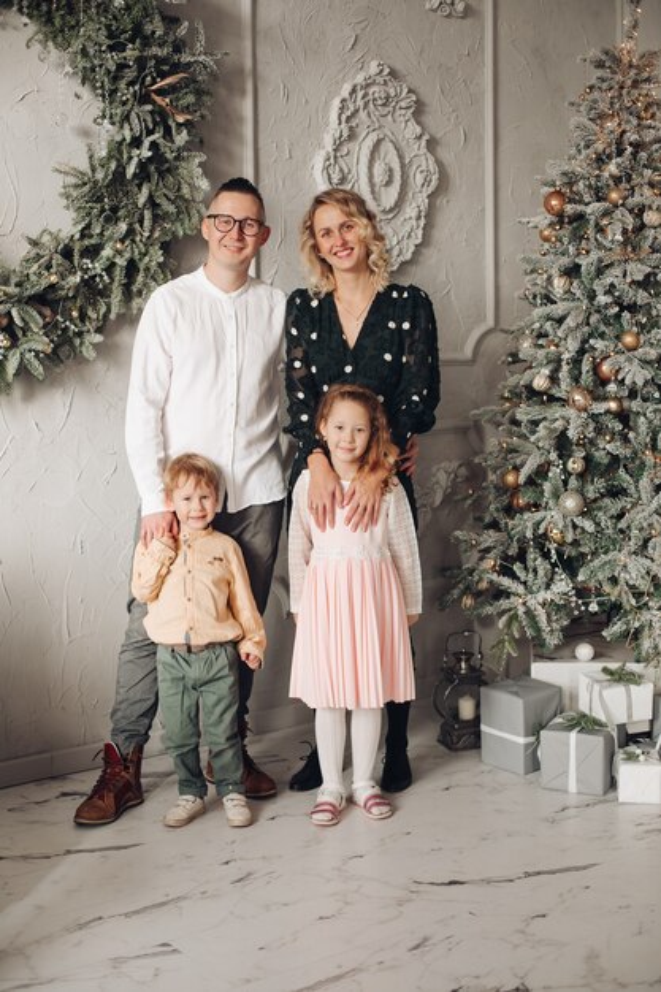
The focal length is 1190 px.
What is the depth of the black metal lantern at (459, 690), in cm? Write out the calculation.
Opposite edges: (465, 629), (453, 751)
Actual span ≈ 38.0 cm
Apparent span = sqrt((465 - 453)^2 + (751 - 629)^2) = 123 px
Depth = focal length * actual span / apparent span = 1190 * 38.0 / 123 = 367.6 cm
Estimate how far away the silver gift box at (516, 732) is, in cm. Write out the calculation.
Opposite edges: (523, 678), (522, 776)
Actual span ≈ 27.9 cm
Apparent span = sqrt((523 - 522)^2 + (776 - 678)^2) = 98 px
Depth = focal length * actual span / apparent span = 1190 * 27.9 / 98 = 338.8 cm
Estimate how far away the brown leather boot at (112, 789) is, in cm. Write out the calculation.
Opposite edges: (135, 748), (101, 825)
Actual span ≈ 22.0 cm
Apparent span = sqrt((135 - 101)^2 + (825 - 748)^2) = 84 px
Depth = focal length * actual span / apparent span = 1190 * 22.0 / 84 = 311.7 cm
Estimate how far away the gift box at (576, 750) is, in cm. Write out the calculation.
Opposite edges: (576, 714), (576, 795)
Actual span ≈ 21.9 cm
Apparent span = 795 - 714 = 81 px
Depth = focal length * actual span / apparent span = 1190 * 21.9 / 81 = 321.7 cm
